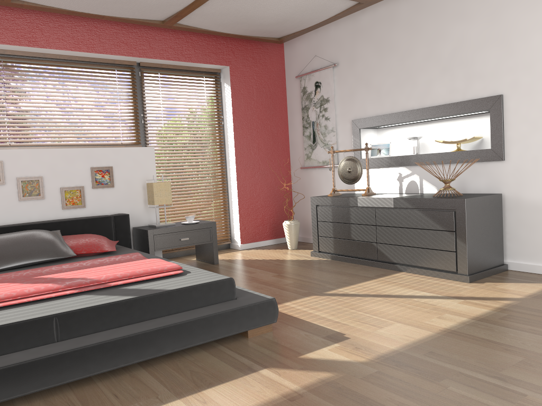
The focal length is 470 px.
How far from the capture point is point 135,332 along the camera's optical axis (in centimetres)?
213

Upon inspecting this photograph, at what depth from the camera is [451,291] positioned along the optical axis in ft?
10.5

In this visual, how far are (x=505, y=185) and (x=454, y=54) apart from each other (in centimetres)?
118

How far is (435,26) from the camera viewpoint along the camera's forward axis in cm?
405

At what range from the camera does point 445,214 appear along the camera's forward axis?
3488 mm

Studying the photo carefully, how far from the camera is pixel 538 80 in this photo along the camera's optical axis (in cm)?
341

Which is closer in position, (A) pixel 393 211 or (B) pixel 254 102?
(A) pixel 393 211

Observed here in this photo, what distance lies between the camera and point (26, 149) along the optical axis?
4.04 metres

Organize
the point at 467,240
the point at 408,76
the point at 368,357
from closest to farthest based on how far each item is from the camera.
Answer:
the point at 368,357 → the point at 467,240 → the point at 408,76

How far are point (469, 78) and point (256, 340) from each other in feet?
9.17

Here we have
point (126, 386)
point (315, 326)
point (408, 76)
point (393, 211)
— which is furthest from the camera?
point (408, 76)

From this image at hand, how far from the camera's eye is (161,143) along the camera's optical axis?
5037mm

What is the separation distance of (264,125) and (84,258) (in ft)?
9.17

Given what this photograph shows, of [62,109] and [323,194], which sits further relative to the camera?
[323,194]

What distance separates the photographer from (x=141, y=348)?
2129 millimetres

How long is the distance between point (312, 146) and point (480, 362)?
3.71 meters

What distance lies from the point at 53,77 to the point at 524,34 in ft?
13.2

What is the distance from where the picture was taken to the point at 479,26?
12.2 ft

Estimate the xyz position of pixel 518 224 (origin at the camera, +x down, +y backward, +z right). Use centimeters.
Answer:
(17, -362, 191)

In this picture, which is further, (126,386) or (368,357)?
(368,357)

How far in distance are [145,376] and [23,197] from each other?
103 inches

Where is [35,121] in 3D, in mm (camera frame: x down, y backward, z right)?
(-754, -4328, -2174)

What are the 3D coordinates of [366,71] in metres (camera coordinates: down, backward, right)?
(-1.32, -4.72, 0.96)
